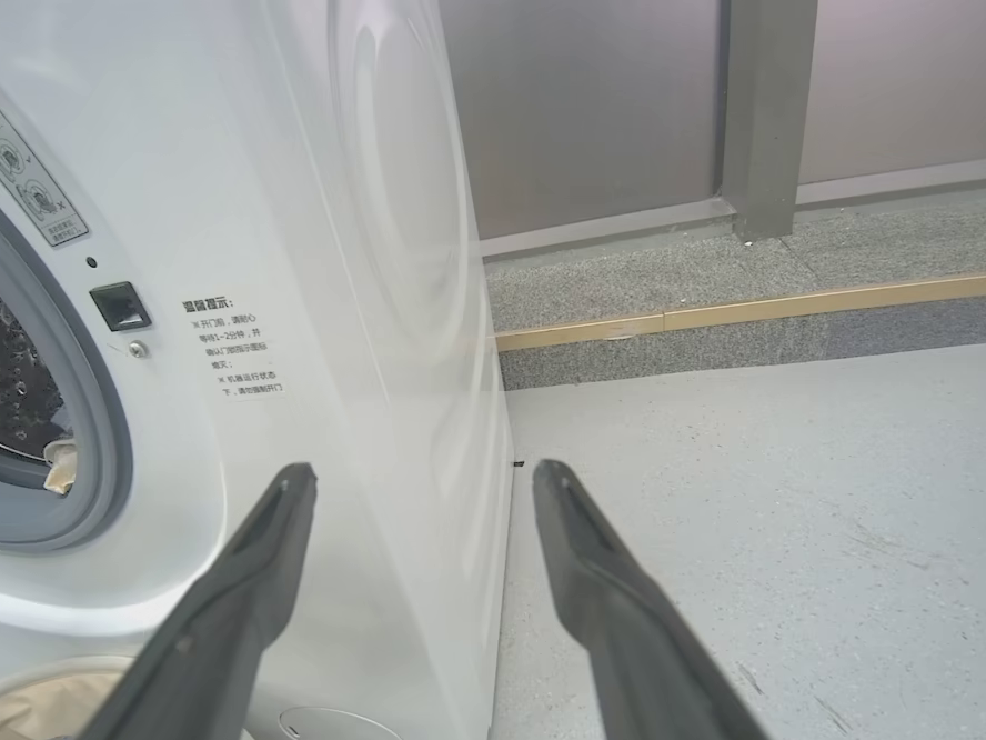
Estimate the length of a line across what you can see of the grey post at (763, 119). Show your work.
Real size ≈ 12.6 cm
Endpoints: (725, 118), (804, 121)
Size in the image = √((804 - 725)² + (121 - 118)²) = 79 px
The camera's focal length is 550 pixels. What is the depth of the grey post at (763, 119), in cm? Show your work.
Depth = focal length · real size / size in the image = 550 · 12.6 / 79 = 87.7 cm
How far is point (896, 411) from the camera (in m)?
0.739
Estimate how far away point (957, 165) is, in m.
0.942
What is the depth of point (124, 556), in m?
0.388
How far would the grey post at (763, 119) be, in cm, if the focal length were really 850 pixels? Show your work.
Depth = focal length · real size / size in the image = 850 · 12.6 / 79 = 135.6 cm
